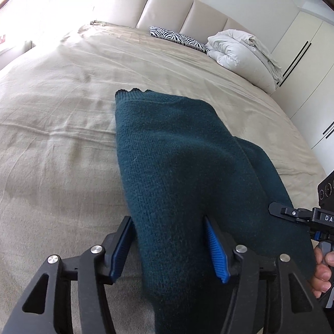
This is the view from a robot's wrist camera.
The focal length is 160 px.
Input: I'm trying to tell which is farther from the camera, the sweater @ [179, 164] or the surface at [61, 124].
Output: Probably the surface at [61, 124].
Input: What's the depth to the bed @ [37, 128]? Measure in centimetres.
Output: That's 13 cm.
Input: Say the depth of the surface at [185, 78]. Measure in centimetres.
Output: Approximately 40 cm.
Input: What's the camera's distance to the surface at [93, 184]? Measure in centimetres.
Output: 12 cm, roughly.
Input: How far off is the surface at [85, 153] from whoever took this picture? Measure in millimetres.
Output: Approximately 136 mm.
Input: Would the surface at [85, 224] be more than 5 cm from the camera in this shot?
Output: yes
